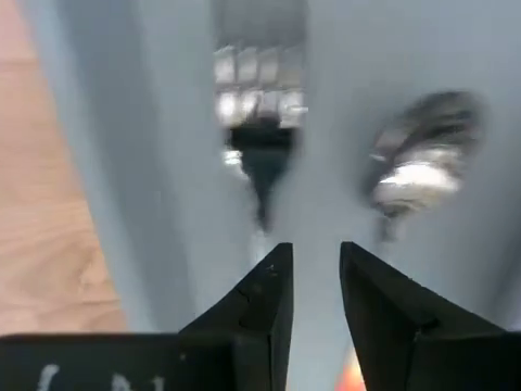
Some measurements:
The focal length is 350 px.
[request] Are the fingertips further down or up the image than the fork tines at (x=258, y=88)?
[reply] In the image, the fingertips appear further down.
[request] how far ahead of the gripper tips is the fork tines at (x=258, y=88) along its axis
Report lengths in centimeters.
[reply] Around 2.8 cm forward.
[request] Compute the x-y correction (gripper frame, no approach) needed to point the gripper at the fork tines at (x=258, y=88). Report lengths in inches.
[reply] It's 0.7 in left and 2.0 in up in the gripper's frame.
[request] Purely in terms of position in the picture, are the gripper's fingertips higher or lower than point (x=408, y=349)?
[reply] The gripper's fingertips are higher in the picture.
